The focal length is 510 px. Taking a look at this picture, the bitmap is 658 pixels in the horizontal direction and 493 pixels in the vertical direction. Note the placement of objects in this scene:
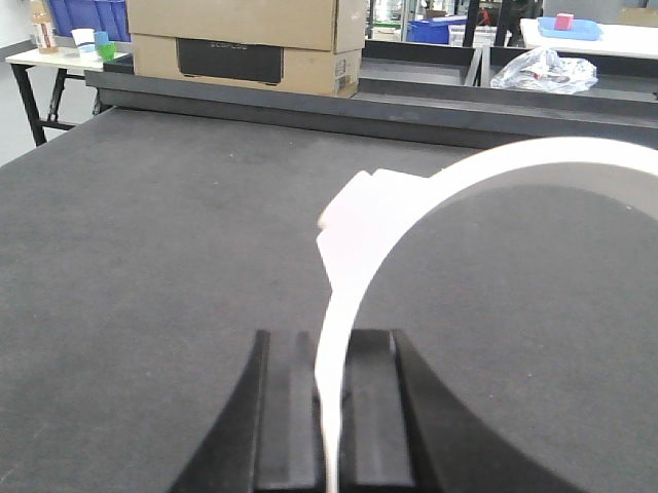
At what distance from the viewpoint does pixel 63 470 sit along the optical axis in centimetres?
42.9

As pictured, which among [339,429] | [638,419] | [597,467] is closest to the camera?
[339,429]

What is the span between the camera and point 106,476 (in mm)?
426

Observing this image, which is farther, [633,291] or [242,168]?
[242,168]

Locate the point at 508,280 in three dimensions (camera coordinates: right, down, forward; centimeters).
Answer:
(23.3, 6.8, 65.5)

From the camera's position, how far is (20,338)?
562 millimetres

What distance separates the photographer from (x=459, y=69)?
189.0 cm

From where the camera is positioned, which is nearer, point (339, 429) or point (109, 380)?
point (339, 429)

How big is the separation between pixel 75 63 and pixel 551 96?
4.793 feet

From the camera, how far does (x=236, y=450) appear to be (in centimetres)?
7.6

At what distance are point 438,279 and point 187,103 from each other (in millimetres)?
750

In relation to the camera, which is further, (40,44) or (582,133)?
(40,44)

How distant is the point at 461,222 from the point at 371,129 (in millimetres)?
357

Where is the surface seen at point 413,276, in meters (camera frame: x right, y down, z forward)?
(0.113, 0.064, 0.663)

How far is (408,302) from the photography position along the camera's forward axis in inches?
24.42

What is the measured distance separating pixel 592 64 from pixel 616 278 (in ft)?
4.469

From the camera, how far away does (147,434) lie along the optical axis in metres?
0.460

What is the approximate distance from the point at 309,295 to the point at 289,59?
0.610 meters

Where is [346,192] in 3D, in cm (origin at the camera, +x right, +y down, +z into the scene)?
(0.7, -1.3, 18.8)

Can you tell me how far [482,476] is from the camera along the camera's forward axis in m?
0.066

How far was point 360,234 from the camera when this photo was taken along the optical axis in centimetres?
16.1

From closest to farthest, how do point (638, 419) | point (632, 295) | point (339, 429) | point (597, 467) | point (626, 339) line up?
point (339, 429) < point (597, 467) < point (638, 419) < point (626, 339) < point (632, 295)

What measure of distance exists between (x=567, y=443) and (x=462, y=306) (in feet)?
0.631
